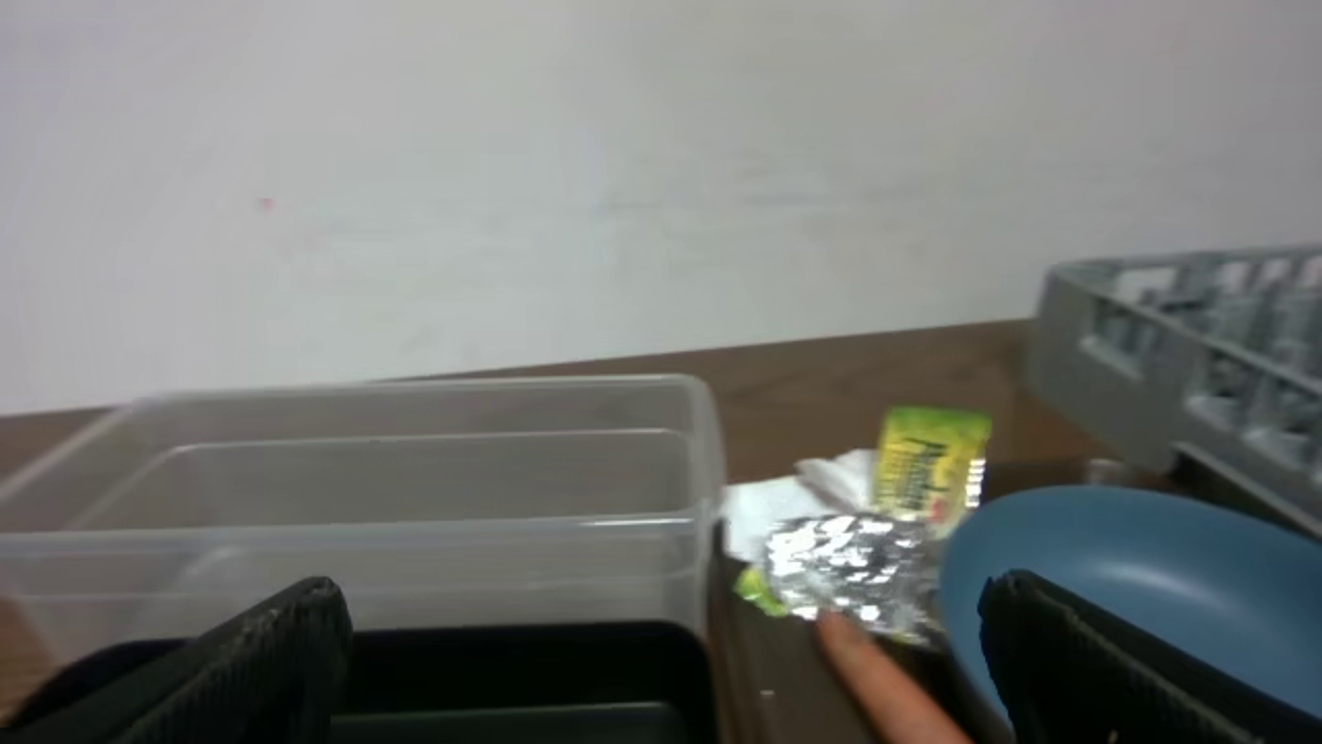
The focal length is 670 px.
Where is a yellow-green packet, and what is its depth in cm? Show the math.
Pixel: (934, 437)
Endpoints: (921, 518), (939, 410)
Size in pixels = sqrt((939 - 921)**2 + (518 - 410)**2) = 109 px
Real size ~ 6.0 cm
Distance from the camera = focal length * real size / size in pixels = 670 * 6.0 / 109 = 36.9 cm
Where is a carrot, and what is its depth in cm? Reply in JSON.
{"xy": [870, 672], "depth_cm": 28.6}
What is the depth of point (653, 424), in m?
0.380
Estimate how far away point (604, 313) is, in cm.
62.1
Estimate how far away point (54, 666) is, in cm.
33.3
